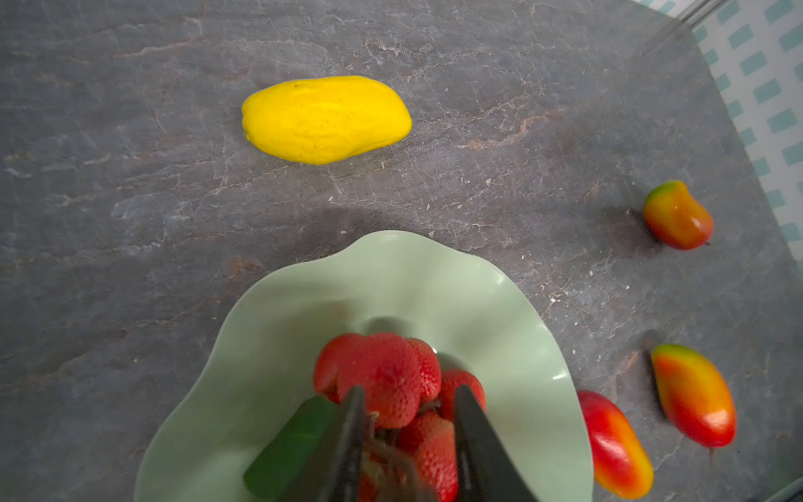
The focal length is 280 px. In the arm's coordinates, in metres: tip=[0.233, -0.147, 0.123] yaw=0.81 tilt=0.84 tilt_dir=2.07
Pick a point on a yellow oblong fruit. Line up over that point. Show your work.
Yellow oblong fruit: pixel (319, 121)
Where the gripper would land: (379, 390)
Gap right in the picture ≈ -0.037 m
Gap up in the picture ≈ 0.154 m
Picture right, in the arm's axes = (cos(yaw), sin(yaw)) = (cos(0.81), sin(0.81)) = (0.689, 0.724)
Picture up, in the arm's axes = (-sin(yaw), cos(yaw)) = (-0.724, 0.689)
Move = gap right × picture right + gap up × picture up = -0.037 × (0.689, 0.724) + 0.154 × (-0.724, 0.689) = (-0.137, 0.079) m
Goal = tip + move = (0.233, -0.147) + (-0.137, 0.079) = (0.096, -0.068) m
Length of the move = √((-0.137)² + 0.079²) = 0.158 m
Lined up already (within 0.02 m)? 0.158 ≥ 0.02, so no
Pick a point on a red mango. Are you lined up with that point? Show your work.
Red mango: pixel (692, 388)
Where the gripper would land: (379, 390)
Gap right in the picture ≈ 0.303 m
Gap up in the picture ≈ -0.019 m
Picture right, in the arm's axes = (cos(yaw), sin(yaw)) = (cos(0.81), sin(0.81)) = (0.689, 0.724)
Picture up, in the arm's axes = (-sin(yaw), cos(yaw)) = (-0.724, 0.689)
Move = gap right × picture right + gap up × picture up = 0.303 × (0.689, 0.724) + (-0.019) × (-0.724, 0.689) = (0.223, 0.206) m
Goal = tip + move = (0.233, -0.147) + (0.223, 0.206) = (0.456, 0.059) m
Length of the move = √(0.223² + 0.206²) = 0.304 m
Lined up (within 0.02 m)? 0.304 ≥ 0.02, so no
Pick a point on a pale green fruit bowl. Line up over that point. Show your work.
Pale green fruit bowl: pixel (397, 283)
Where the gripper would land: (379, 390)
Gap right in the picture ≈ 0.020 m
Gap up in the picture ≈ 0.053 m
Picture right, in the arm's axes = (cos(yaw), sin(yaw)) = (cos(0.81), sin(0.81)) = (0.689, 0.724)
Picture up, in the arm's axes = (-sin(yaw), cos(yaw)) = (-0.724, 0.689)
Move = gap right × picture right + gap up × picture up = 0.020 × (0.689, 0.724) + 0.053 × (-0.724, 0.689) = (-0.025, 0.051) m
Goal = tip + move = (0.233, -0.147) + (-0.025, 0.051) = (0.208, -0.096) m
Length of the move = √((-0.025)² + 0.051²) = 0.057 m
Lined up already (within 0.02 m)? 0.057 ≥ 0.02, so no
